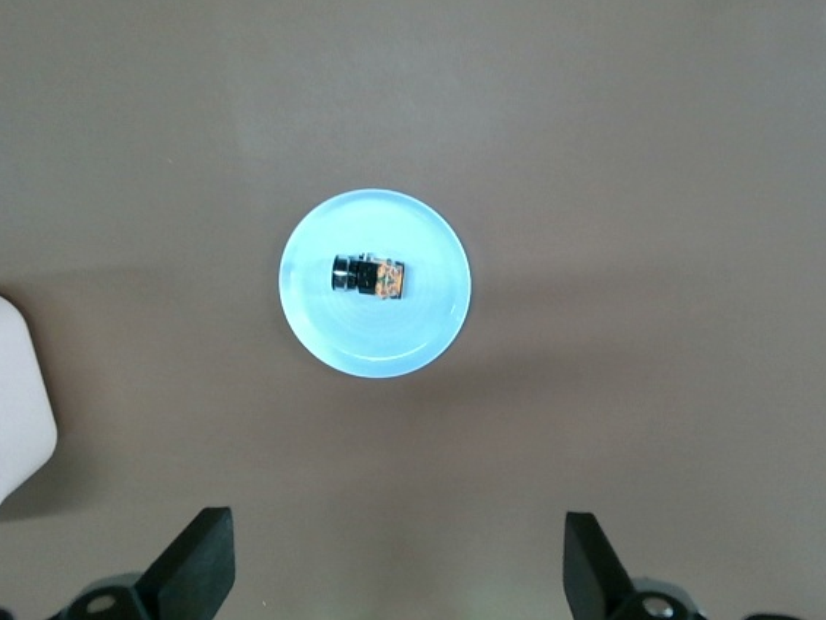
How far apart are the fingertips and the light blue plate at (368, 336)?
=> 41.9 cm.
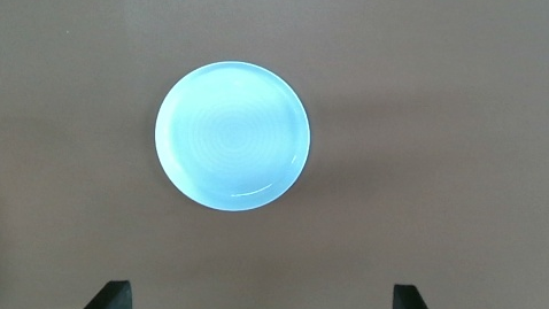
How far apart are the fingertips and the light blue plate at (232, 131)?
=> 39.7 cm.
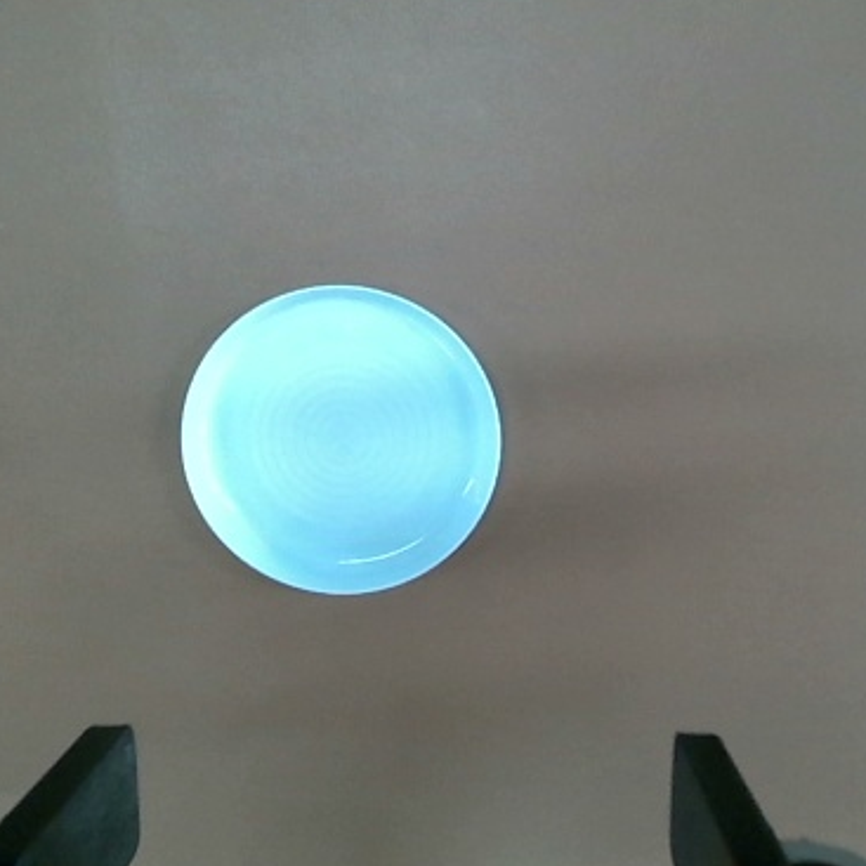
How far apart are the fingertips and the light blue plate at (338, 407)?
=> 39.2 cm.
